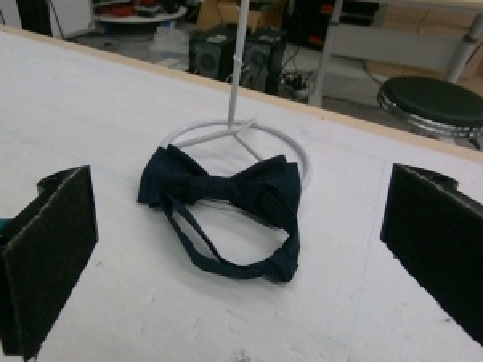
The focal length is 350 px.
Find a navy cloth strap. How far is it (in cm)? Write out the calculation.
Position in the image: (262, 189)
Opposite edges: (151, 207), (295, 220)
Size in the image = sqrt((295 - 151)^2 + (220 - 207)^2) = 145 px
True size: about 10.4 cm
Depth = focal length * true size / size in the image = 350 * 10.4 / 145 = 25.1 cm
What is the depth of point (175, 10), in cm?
291.5
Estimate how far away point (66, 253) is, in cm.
8.0
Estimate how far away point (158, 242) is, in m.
0.233
